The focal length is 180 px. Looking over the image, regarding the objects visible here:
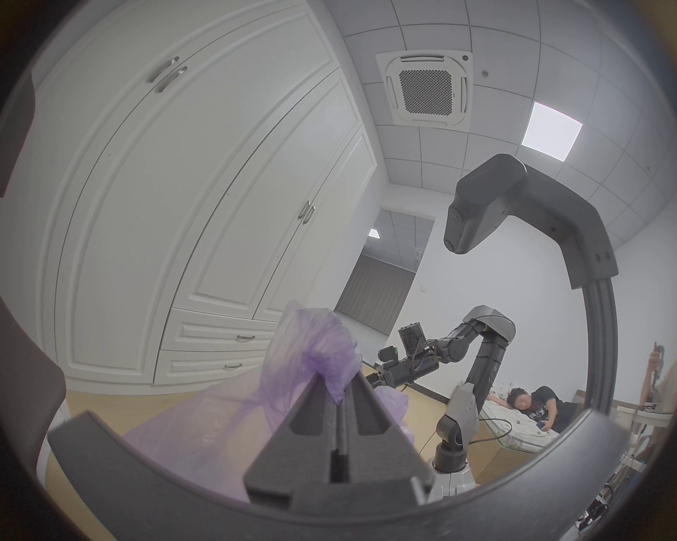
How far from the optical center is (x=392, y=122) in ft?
6.155

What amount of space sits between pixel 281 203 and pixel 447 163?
251.0 cm

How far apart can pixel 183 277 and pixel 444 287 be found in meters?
2.694

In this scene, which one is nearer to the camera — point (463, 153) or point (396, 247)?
point (463, 153)

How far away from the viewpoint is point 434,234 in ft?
8.326

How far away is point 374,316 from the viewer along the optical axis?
6.909 metres

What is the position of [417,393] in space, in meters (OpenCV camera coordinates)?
(1.018, 1.578, 1.960)

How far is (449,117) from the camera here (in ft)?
4.657

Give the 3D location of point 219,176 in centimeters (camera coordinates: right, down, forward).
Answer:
(-39.3, -31.1, 49.4)

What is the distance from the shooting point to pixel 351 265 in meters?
2.894

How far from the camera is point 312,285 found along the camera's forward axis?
1189 millimetres

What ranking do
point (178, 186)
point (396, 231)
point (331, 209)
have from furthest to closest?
point (396, 231) > point (331, 209) > point (178, 186)

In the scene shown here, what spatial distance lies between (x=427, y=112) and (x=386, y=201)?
63.48 inches

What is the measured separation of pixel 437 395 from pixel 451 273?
1.679 metres

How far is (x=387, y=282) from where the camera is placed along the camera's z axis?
705.0 cm

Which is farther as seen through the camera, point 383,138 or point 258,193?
point 383,138

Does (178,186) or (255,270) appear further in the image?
(255,270)

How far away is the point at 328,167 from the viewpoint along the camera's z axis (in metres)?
0.908

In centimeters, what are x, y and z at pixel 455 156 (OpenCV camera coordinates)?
(153.6, -151.4, 189.5)

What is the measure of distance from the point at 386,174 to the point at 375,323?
5398mm

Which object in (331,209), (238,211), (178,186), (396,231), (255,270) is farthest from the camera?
(396,231)

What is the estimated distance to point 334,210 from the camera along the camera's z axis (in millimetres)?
1094

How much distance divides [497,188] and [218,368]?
1.100 meters
